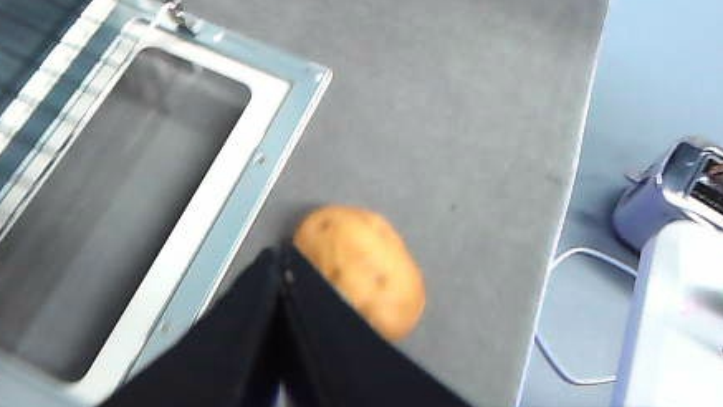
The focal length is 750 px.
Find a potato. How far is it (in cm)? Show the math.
Location: (353, 244)
Edges: (318, 209), (419, 316)
Apparent span = √((419 − 318)² + (316 − 209)²) = 147 px
True span ≈ 8.9 cm
Distance from the camera = focal length × true span ÷ apparent span = 750 × 8.9 ÷ 147 = 45.4 cm
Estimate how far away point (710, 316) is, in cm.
48.9
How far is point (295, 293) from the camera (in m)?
0.109
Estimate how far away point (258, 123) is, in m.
0.500
